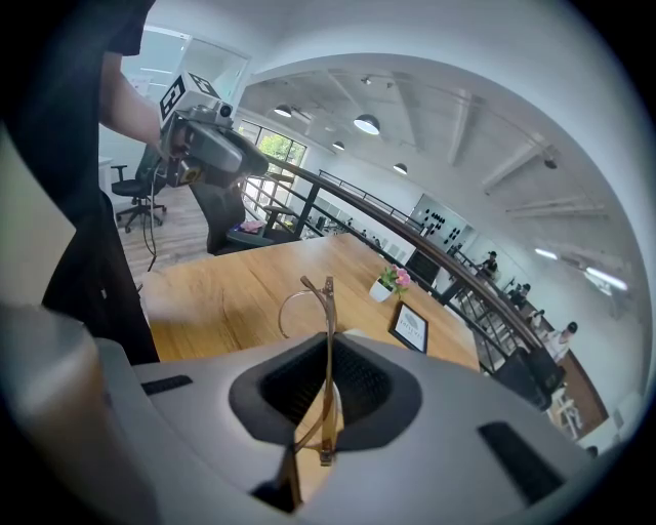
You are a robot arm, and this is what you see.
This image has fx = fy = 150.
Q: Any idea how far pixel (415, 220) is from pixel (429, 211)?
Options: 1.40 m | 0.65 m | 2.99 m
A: 0.65 m
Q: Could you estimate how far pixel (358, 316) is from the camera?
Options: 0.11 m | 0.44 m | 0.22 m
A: 0.44 m
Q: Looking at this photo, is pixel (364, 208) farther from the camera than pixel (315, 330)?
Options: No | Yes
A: Yes
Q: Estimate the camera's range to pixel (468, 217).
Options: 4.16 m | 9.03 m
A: 4.16 m
